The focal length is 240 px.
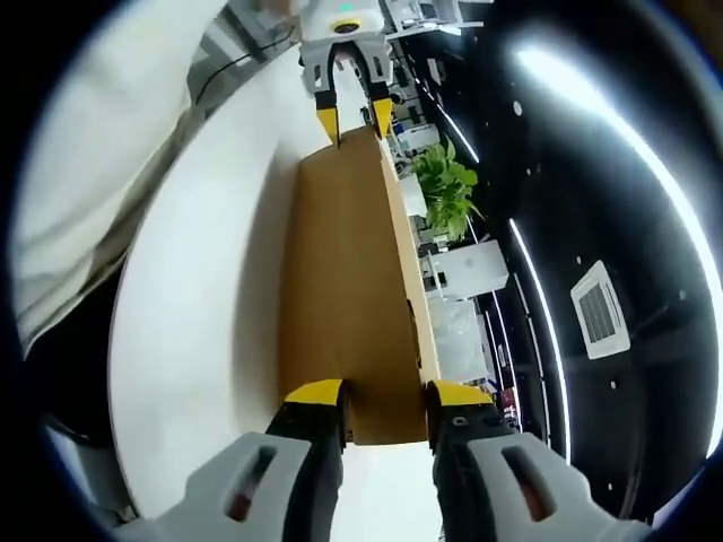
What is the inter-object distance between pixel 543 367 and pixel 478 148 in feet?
15.297

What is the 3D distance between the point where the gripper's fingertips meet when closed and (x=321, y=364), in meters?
0.047

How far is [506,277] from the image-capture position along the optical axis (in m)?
4.673

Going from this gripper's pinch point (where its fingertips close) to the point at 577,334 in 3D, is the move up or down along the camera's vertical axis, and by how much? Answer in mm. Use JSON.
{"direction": "down", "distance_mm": 773}

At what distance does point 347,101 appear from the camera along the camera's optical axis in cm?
63.0

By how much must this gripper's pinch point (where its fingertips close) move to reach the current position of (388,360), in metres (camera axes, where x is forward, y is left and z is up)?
(-0.008, 0.007, 0.010)

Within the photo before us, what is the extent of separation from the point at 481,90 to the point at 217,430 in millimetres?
4595

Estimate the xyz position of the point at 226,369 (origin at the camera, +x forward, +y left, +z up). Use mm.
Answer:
(104, 86, -53)

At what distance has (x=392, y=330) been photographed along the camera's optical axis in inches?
4.96

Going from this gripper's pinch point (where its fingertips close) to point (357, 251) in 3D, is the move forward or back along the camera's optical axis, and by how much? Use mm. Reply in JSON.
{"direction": "forward", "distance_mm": 31}

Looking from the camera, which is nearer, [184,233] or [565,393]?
[184,233]

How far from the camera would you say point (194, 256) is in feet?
0.337

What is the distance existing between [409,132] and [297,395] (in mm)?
5980

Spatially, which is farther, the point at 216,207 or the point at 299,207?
the point at 299,207

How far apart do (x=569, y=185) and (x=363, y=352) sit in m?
3.018

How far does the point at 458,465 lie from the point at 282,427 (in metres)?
0.059

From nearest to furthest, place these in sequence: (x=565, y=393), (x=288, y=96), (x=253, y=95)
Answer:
(x=253, y=95), (x=288, y=96), (x=565, y=393)

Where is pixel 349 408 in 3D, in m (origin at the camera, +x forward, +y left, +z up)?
(0.114, 0.017, -0.073)

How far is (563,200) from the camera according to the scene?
215.9 cm

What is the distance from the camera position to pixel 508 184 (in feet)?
11.404

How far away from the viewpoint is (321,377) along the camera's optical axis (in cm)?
12.9

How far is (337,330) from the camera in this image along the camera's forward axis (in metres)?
0.138

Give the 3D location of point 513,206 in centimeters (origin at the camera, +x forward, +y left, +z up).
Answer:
(361.4, -236.5, 122.9)

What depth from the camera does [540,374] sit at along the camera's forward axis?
378.1 cm

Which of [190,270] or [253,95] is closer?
[190,270]

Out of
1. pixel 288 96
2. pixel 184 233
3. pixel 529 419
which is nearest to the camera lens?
pixel 184 233

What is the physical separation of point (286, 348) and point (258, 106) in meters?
0.240
